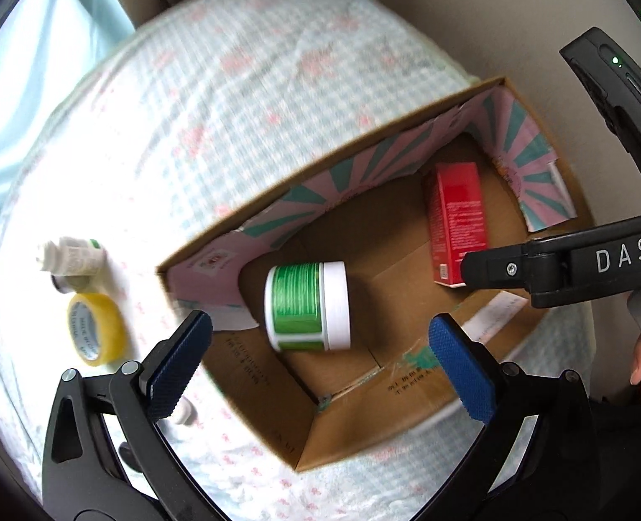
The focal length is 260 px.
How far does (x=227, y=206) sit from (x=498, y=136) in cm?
28.3

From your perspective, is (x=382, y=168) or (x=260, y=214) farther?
(x=382, y=168)

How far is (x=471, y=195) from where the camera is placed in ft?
0.611

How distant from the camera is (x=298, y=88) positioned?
244mm

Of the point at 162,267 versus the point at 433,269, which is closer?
the point at 162,267

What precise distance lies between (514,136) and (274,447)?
0.321 meters

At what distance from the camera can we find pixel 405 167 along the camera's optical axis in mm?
209

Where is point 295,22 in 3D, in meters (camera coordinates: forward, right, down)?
(0.248, -0.036, -0.337)

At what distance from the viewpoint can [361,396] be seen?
190 millimetres

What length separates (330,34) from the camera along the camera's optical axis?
0.244 metres

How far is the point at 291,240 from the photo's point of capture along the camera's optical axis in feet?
0.772

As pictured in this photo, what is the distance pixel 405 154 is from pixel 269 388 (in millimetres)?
212

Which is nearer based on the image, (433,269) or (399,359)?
(399,359)

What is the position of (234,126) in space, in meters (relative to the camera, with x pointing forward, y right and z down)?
(0.245, -0.096, -0.146)

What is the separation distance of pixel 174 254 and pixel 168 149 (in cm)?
19.0

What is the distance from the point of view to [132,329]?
0.812 feet

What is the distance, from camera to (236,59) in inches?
9.78

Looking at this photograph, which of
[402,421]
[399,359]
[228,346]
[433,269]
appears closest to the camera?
[402,421]

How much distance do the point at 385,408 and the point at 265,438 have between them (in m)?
0.086

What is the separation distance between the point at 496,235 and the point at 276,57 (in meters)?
0.333

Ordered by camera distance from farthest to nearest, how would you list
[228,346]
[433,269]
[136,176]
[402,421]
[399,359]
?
1. [136,176]
2. [433,269]
3. [399,359]
4. [228,346]
5. [402,421]

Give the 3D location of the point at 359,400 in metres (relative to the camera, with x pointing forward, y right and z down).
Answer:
(0.187, 0.032, 0.115)

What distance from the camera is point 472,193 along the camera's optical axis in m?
0.186
